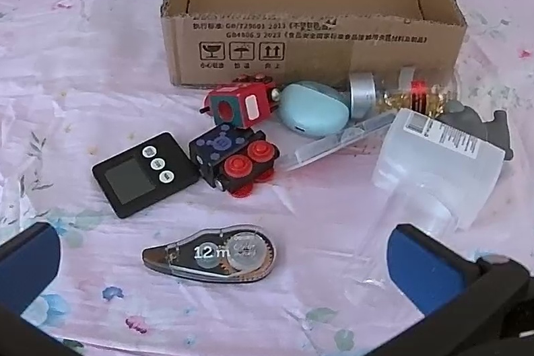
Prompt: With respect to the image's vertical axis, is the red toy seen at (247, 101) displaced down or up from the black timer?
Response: up

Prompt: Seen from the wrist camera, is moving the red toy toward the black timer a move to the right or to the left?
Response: left

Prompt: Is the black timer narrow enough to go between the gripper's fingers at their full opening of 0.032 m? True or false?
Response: false

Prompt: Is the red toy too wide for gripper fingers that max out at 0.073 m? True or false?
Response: false

